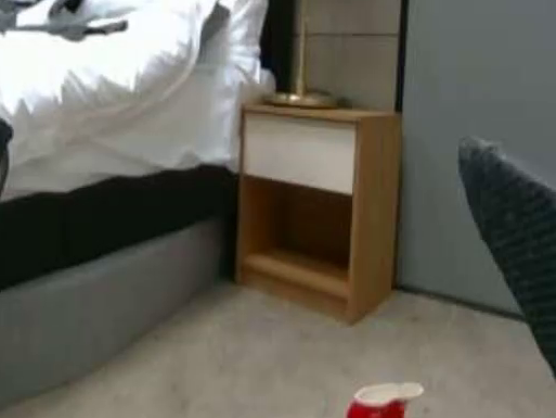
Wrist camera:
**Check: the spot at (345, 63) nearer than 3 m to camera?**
yes

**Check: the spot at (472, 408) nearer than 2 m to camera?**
yes

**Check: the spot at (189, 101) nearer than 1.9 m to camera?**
yes

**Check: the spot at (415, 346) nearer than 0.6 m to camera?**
no

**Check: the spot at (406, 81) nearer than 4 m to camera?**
yes

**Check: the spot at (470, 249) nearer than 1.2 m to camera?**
no

